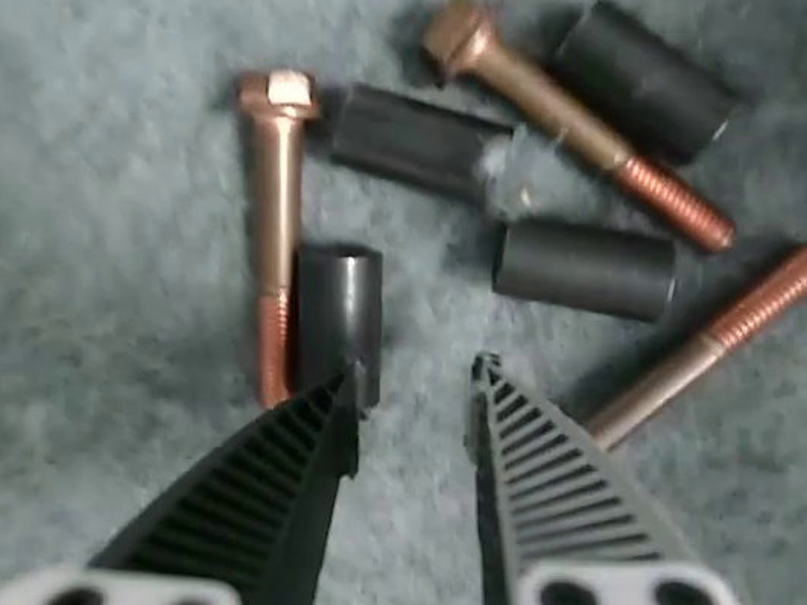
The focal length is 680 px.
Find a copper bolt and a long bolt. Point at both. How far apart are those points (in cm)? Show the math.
Copper bolt: pixel (464, 44), depth ≈ 13.2 cm
Long bolt: pixel (278, 101), depth ≈ 13.7 cm
Gap in the image plane ≈ 3.8 cm
Depth gap = 13.7 − 13.2 = 0.5 cm
Total distance = √(gap in the image plane² + depth gap²) = √(3.8² + 0.5²) = 3.8 cm
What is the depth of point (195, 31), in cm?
15.1
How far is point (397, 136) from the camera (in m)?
0.135
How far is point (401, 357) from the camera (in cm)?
15.5
